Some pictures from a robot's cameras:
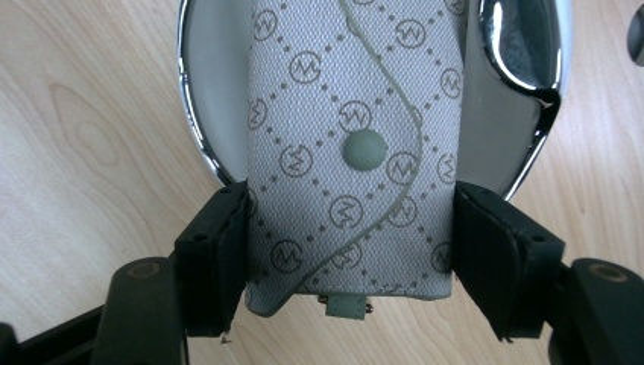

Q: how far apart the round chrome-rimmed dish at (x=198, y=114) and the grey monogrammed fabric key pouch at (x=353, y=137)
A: around 6.2 centimeters
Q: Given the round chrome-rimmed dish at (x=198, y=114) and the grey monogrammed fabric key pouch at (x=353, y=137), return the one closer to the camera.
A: the grey monogrammed fabric key pouch
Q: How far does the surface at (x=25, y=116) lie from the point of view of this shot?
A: around 15.6 centimeters
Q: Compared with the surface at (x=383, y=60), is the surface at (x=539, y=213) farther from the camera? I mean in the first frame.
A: yes
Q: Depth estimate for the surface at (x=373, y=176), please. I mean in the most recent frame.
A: around 8.5 centimeters
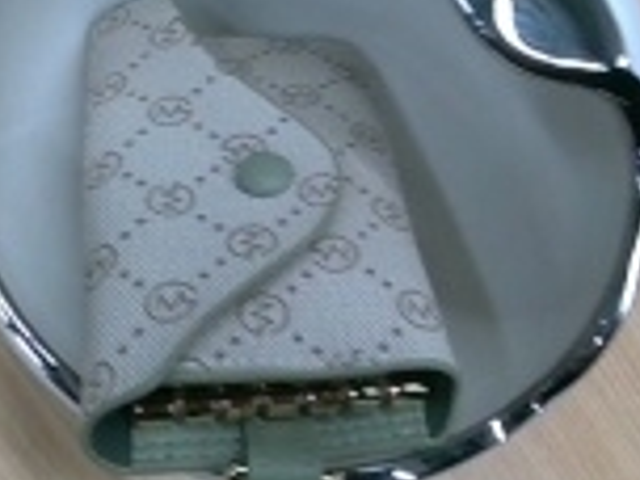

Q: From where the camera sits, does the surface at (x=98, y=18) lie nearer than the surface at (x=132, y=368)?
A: no
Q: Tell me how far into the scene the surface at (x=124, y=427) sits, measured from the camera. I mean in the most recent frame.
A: around 14.6 centimeters
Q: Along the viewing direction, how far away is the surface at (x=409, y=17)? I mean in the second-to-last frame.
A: around 8.3 centimeters
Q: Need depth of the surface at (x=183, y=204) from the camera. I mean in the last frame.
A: around 15.8 centimeters
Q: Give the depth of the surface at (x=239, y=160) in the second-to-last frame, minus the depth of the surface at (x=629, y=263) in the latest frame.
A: -4.0 centimeters
